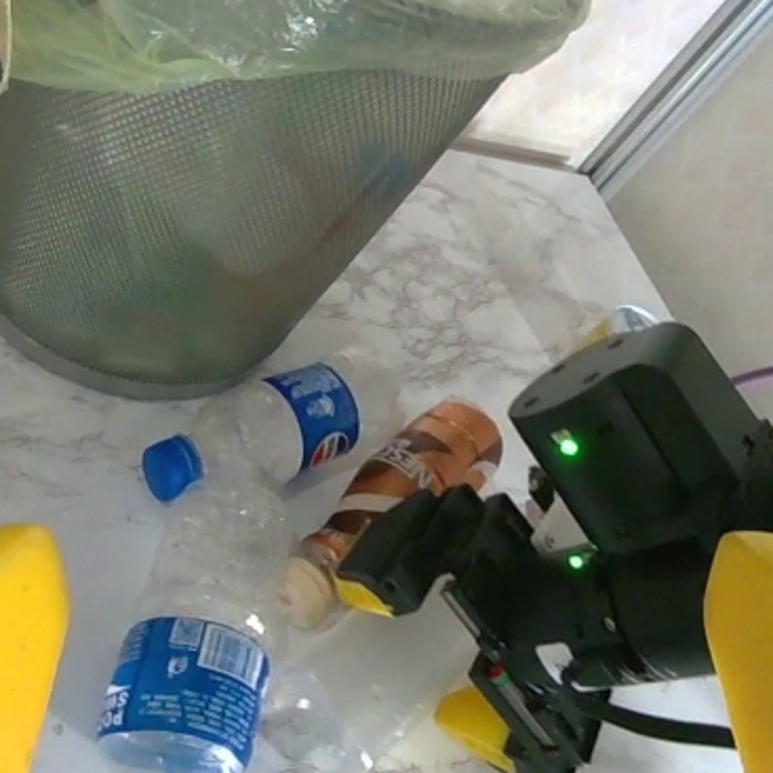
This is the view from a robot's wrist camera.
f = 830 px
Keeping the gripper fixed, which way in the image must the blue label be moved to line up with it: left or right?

right

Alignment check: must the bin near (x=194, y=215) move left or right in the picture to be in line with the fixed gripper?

right

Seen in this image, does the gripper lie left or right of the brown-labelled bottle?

left

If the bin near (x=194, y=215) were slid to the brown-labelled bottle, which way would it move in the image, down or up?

down

